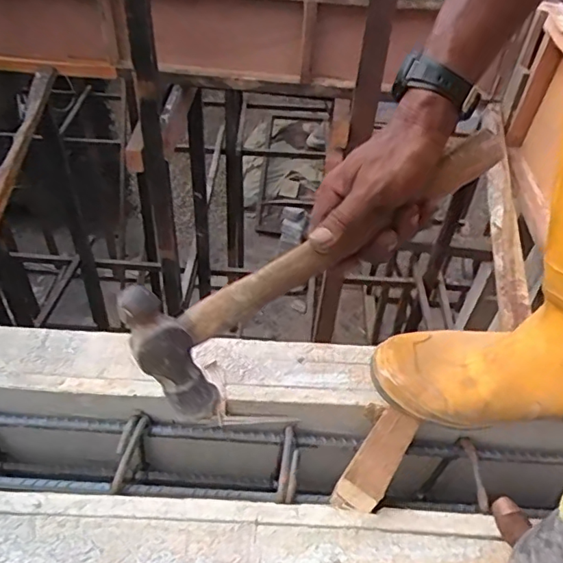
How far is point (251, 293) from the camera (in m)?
0.391
